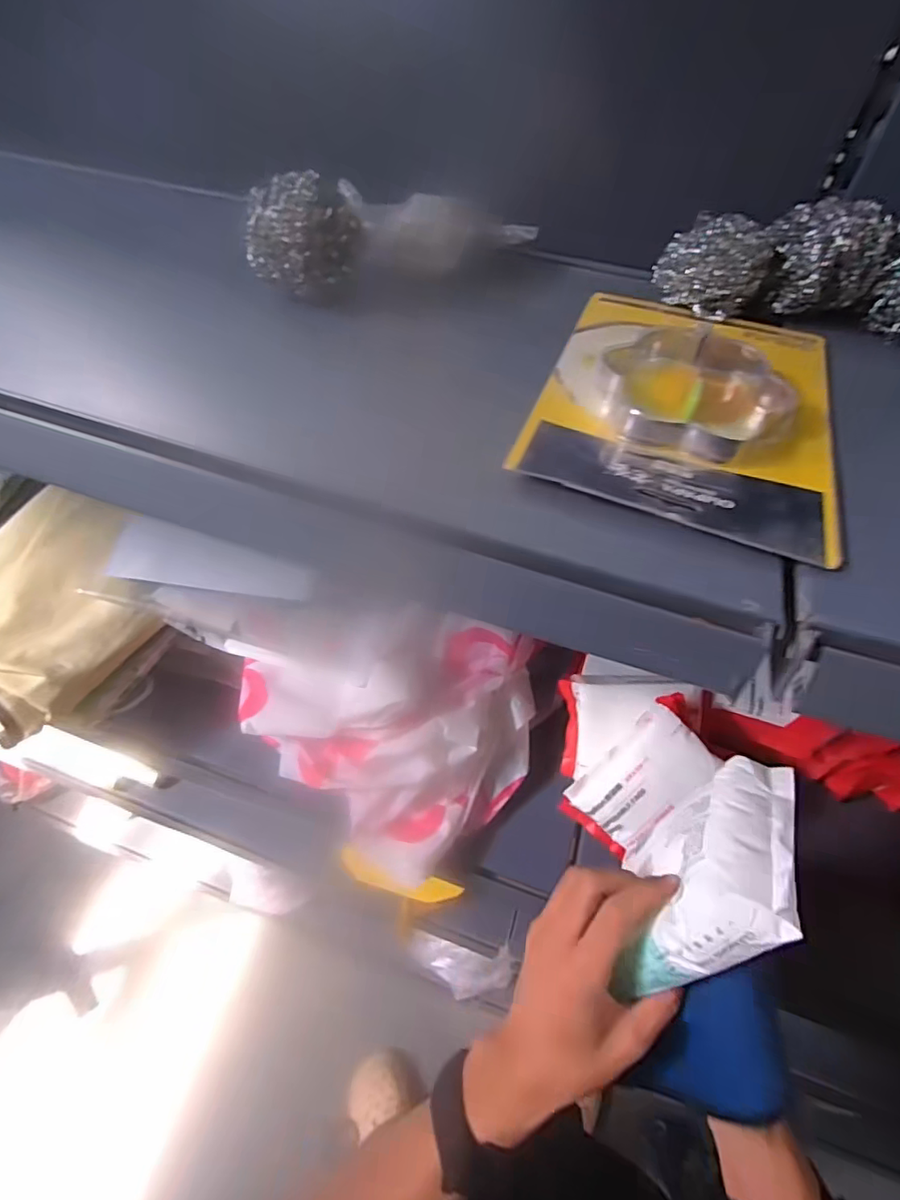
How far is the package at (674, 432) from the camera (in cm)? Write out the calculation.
Edge pixels: (506, 456), (844, 561)
Physical size ≈ 18.2 cm
Apparent size = √((844 − 506)² + (561 − 456)²) = 354 px
Focal length ≈ 560 px
Depth = focal length × physical size / apparent size = 560 × 18.2 / 354 = 28.8 cm
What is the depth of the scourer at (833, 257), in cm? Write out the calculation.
Edge pixels: (770, 227), (899, 227)
Physical size ≈ 7.7 cm
Apparent size = 899 − 770 = 129 px
Depth = focal length × physical size / apparent size = 560 × 7.7 / 129 = 33.4 cm
